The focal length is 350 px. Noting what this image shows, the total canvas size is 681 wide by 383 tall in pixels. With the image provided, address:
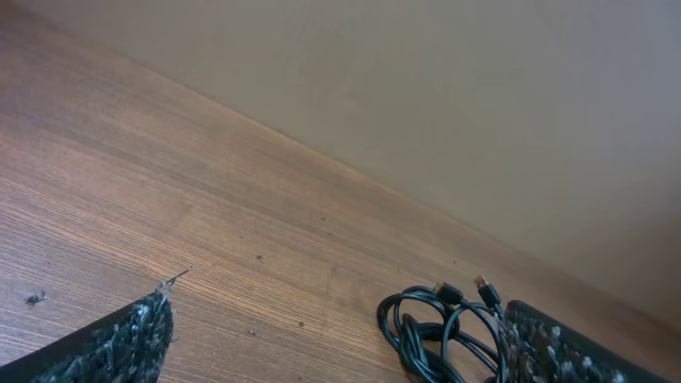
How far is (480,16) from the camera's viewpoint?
51.9 cm

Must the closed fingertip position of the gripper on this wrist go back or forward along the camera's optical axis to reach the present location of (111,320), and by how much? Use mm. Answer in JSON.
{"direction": "back", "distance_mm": 22}

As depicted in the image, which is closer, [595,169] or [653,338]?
[595,169]

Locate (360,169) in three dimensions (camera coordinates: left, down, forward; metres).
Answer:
(-0.036, -0.043, 0.649)

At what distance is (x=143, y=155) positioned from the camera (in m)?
0.39

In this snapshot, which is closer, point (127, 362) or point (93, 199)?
point (127, 362)

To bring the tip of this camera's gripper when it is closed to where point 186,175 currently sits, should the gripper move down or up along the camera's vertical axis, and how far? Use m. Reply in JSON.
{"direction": "up", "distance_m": 0.054}

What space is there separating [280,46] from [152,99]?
208mm

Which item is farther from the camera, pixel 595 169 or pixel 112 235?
pixel 595 169

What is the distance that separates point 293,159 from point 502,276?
0.41 meters

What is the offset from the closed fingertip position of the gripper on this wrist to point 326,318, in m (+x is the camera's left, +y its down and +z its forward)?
(0.013, 0.086, 0.231)

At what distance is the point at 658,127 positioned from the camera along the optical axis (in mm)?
591

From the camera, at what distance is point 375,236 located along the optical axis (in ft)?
1.61

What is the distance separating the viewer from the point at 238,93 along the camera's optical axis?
0.59 meters

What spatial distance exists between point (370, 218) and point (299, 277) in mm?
196

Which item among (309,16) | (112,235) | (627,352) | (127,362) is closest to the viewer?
(127,362)

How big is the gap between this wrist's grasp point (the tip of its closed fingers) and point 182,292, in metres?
0.23

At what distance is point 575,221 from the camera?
0.69 meters

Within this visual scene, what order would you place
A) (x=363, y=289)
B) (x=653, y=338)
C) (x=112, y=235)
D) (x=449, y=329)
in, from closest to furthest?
1. (x=112, y=235)
2. (x=449, y=329)
3. (x=363, y=289)
4. (x=653, y=338)

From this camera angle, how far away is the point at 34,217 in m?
0.26

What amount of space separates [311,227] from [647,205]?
0.67m

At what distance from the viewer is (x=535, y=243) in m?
0.72

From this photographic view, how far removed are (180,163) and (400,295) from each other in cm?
29.1

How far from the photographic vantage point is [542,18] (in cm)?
51.8

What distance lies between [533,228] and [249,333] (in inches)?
24.82

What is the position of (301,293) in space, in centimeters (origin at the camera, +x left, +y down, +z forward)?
(3.9, 9.8, 33.7)

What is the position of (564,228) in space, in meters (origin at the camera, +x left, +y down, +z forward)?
(-0.454, 0.072, 0.696)
